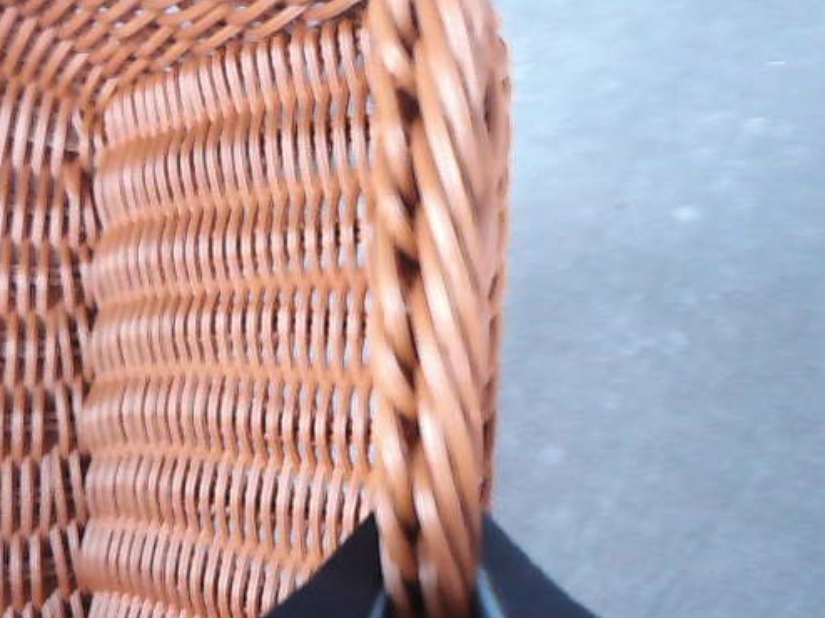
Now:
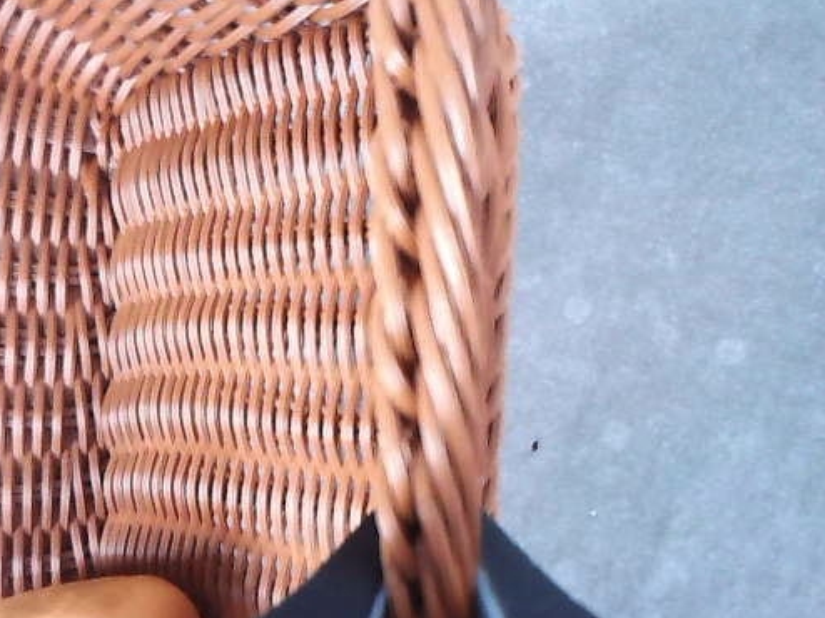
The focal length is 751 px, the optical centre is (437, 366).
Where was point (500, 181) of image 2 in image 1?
moved
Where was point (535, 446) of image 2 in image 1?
hidden
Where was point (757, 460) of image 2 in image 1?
[566, 530]
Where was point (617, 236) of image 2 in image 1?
hidden
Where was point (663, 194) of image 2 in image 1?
[512, 349]
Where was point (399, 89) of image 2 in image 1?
moved
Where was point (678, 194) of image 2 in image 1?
[522, 350]
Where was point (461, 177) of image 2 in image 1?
moved
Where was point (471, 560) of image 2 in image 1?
on the gripper
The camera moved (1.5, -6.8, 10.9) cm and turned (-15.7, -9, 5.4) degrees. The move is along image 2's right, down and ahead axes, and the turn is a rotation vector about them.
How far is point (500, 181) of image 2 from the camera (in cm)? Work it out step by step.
In image 1: it moved, so can't triangulate
Estimated depth ≈ 10.5 cm
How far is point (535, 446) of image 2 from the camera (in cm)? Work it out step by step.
In image 1: hidden, so can't triangulate
Estimated depth ≈ 31.1 cm
